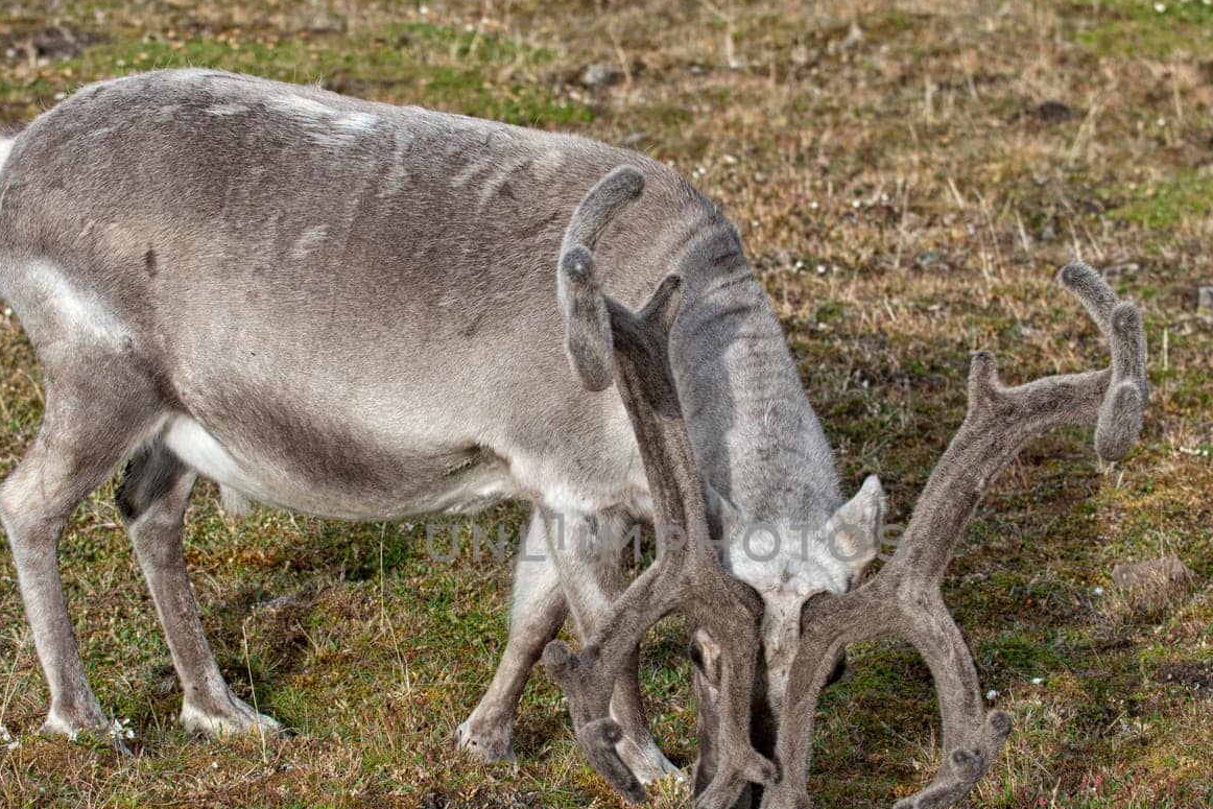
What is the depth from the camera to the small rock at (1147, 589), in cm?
777.7
